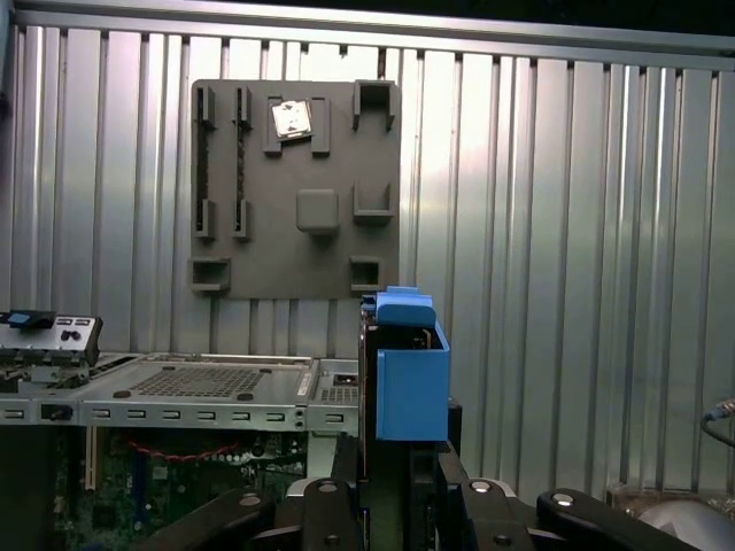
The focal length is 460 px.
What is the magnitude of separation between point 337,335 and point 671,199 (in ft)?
1.255

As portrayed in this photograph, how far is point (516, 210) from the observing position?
470 mm

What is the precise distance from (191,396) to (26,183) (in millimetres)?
313

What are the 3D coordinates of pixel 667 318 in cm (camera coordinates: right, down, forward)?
(32.0, 3.9, 47.9)

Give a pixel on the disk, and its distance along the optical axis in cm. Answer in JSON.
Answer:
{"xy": [292, 118], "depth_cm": 43.7}

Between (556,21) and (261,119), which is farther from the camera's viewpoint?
(556,21)

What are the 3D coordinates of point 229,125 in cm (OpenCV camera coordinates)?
(-13.6, -15.3, 44.3)

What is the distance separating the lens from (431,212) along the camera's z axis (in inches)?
18.35

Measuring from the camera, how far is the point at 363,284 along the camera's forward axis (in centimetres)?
43.7

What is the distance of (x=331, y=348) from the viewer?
0.463 m

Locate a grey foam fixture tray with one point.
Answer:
(298, 195)

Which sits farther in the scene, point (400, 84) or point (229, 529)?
point (400, 84)

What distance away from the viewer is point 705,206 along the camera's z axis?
481 mm

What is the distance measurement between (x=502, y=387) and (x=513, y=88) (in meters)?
0.311

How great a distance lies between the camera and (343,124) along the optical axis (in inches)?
17.79

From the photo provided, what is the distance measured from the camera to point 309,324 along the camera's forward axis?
0.460m

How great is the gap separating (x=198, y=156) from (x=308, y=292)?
16.6 cm

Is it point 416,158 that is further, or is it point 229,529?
point 416,158

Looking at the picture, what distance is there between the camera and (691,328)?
481 mm
